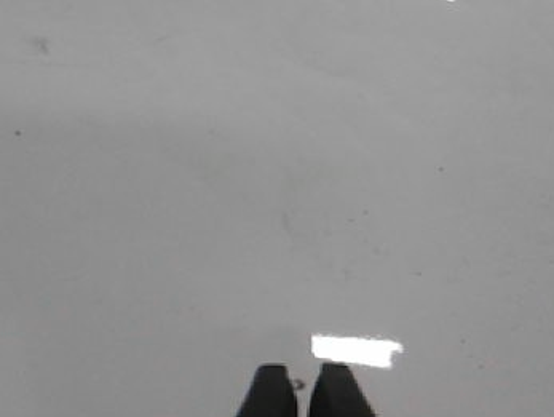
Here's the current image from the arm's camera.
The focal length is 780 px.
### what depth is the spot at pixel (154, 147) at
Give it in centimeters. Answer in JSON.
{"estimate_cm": 16.1}

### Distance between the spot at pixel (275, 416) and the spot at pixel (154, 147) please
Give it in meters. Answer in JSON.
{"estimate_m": 0.079}

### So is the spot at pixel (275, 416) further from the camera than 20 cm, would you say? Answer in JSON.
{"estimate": false}

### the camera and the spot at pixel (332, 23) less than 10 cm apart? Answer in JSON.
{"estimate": false}

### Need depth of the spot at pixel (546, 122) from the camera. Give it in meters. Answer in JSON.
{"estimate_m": 0.161}

